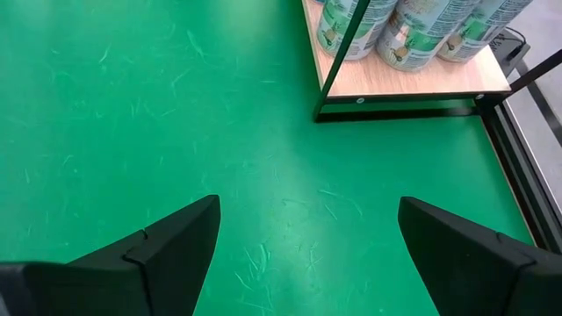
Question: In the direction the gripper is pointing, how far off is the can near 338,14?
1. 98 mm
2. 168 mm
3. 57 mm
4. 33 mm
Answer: 2

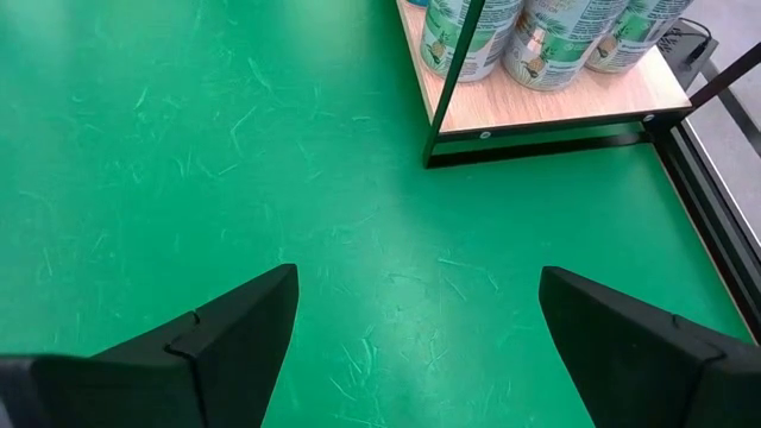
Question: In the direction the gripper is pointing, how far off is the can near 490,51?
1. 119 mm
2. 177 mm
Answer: 2

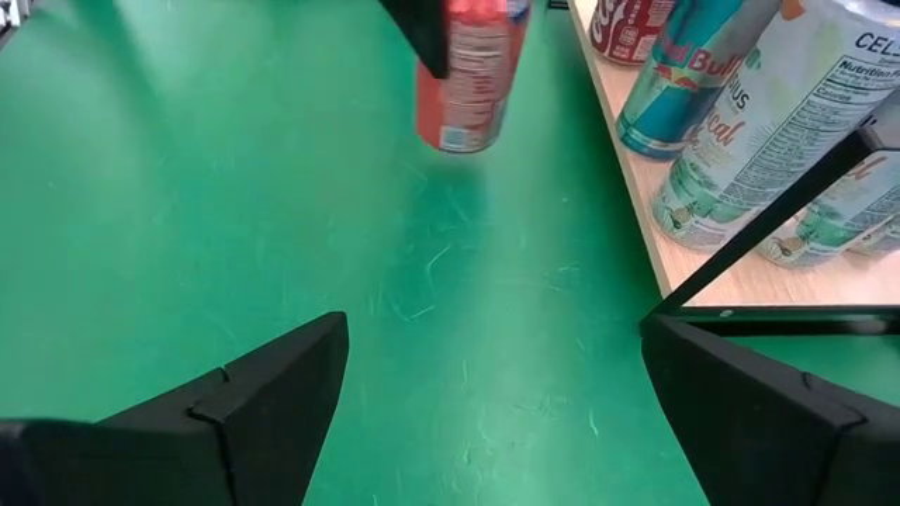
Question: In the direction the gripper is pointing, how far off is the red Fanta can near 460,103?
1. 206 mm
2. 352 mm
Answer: 1

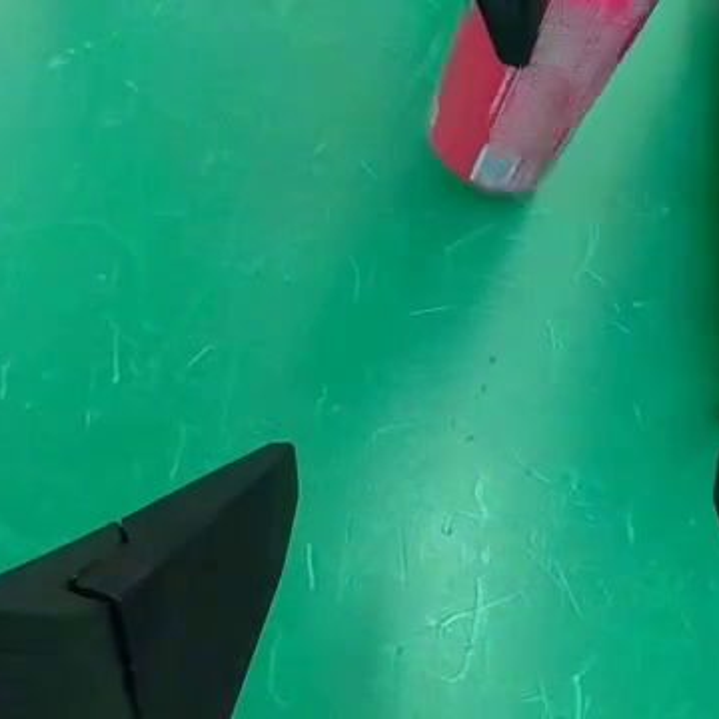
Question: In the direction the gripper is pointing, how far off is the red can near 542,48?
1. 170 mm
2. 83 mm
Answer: 1

